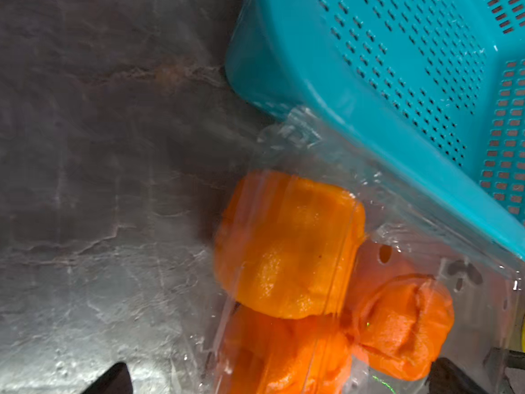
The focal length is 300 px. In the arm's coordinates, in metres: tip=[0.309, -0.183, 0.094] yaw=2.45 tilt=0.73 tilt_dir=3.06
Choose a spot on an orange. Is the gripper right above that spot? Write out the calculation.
Orange: at (282, 360)
Spot straight below the gripper: (189, 293)
Error right in the picture ≈ 0.020 m
Error up in the picture ≈ -0.015 m
Picture right, in the arm's axes = (cos(yaw), sin(yaw)) = (cos(2.45), sin(2.45)) = (-0.770, 0.638)
Picture up, in the arm's axes = (-sin(yaw), cos(yaw)) = (-0.638, -0.770)
Move = error right × picture right + error up × picture up = 0.020 × (-0.770, 0.638) + (-0.015) × (-0.638, -0.770) = (-0.006, 0.024) m
Goal = tip + move = (0.309, -0.183) + (-0.006, 0.024) = (0.303, -0.159) m
Distance to move = √((-0.006)² + 0.024²) = 0.025 m
Lined up (within 0.02 m)? 0.025 ≥ 0.02, so no
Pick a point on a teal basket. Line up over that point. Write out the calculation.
Teal basket: at (457, 45)
Spot straight below the gripper: (189, 293)
Error right in the picture ≈ 0.258 m
Error up in the picture ≈ 0.175 m
Picture right, in the arm's axes = (cos(yaw), sin(yaw)) = (cos(2.45), sin(2.45)) = (-0.770, 0.638)
Picture up, in the arm's axes = (-sin(yaw), cos(yaw)) = (-0.638, -0.770)
Move = error right × picture right + error up × picture up = 0.258 × (-0.770, 0.638) + 0.175 × (-0.638, -0.770) = (-0.310, 0.030) m
Goal = tip + move = (0.309, -0.183) + (-0.310, 0.030) = (-0.001, -0.153) m
Distance to move = √((-0.310)² + 0.030²) = 0.311 m
Lined up already (within 0.02 m)? 0.311 ≥ 0.02, so no
